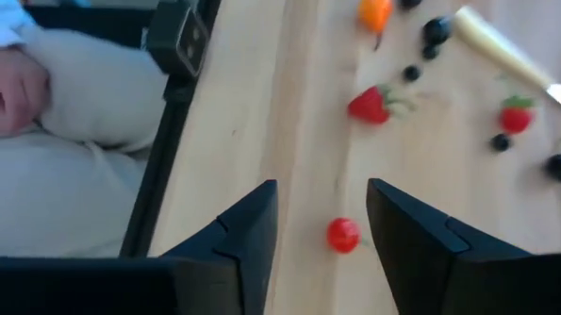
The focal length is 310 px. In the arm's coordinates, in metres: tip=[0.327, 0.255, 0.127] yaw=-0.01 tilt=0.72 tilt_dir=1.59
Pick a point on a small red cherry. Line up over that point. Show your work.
Small red cherry: pixel (344, 232)
Going straight down, the gripper lands at: (316, 228)
Offset right in the image ≈ 0.019 m
Offset up in the image ≈ -0.004 m
Image right, in the arm's axes = (cos(yaw), sin(yaw)) = (cos(-0.01), sin(-0.01)) = (1.000, -0.010)
Image up, in the arm's axes = (-sin(yaw), cos(yaw)) = (0.010, 1.000)
Move = offset right * image right + offset up * image up = 0.019 * (1.000, -0.010) + (-0.004) * (0.010, 1.000) = (0.019, -0.004) m
New position = tip + move = (0.327, 0.255) + (0.019, -0.004) = (0.346, 0.251) m
Distance to move = sqrt(0.019^2 + (-0.004)^2) = 0.019 m
Lined up before the move (within 0.02 m)? 0.019 < 0.02, so yes
